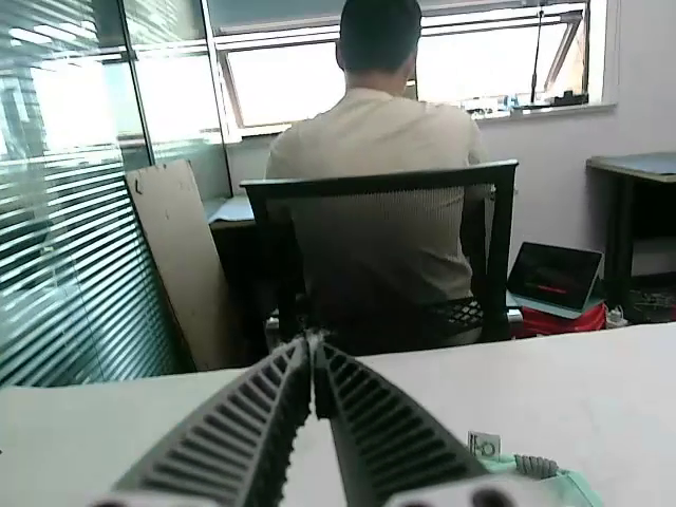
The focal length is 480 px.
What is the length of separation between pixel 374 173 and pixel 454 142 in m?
0.16

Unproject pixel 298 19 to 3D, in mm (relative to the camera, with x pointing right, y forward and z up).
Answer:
(-195, 2301, 1114)

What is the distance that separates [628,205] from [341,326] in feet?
6.47

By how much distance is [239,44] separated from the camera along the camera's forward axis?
234.4 centimetres

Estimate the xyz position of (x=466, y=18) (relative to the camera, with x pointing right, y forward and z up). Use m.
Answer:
(0.632, 2.378, 1.157)

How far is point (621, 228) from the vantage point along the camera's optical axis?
2.37m

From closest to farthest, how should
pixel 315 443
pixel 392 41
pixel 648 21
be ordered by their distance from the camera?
pixel 315 443, pixel 392 41, pixel 648 21

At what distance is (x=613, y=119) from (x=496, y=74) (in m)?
0.63

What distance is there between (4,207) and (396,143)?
26.84 inches

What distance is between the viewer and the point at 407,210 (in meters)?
0.88

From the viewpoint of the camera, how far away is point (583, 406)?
0.48m

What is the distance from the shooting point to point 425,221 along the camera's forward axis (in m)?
0.89

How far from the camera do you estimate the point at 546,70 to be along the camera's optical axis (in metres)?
2.44

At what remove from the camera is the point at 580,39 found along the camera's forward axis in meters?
2.39

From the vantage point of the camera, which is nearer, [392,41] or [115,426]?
[115,426]

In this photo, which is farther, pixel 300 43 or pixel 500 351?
pixel 300 43

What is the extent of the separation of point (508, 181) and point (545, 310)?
2.438ft

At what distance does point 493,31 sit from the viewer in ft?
7.86

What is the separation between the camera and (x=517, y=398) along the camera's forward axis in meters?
0.51

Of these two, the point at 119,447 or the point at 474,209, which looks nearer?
the point at 119,447

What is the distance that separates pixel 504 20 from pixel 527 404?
2373 millimetres

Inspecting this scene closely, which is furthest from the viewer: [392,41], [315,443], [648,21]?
[648,21]

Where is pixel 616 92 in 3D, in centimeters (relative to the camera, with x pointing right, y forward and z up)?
(139.1, 240.0, 79.8)
